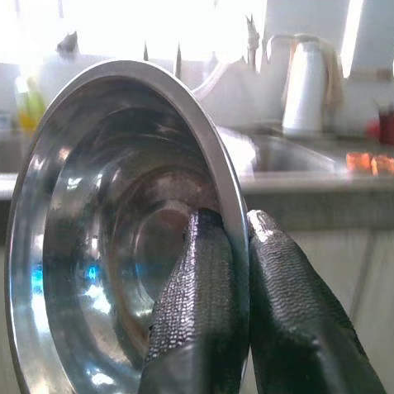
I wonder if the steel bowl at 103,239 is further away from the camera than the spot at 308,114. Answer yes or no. No.
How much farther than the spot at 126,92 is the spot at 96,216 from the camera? 5 centimetres more distance.
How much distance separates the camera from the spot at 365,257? Its depth is about 65 centimetres.
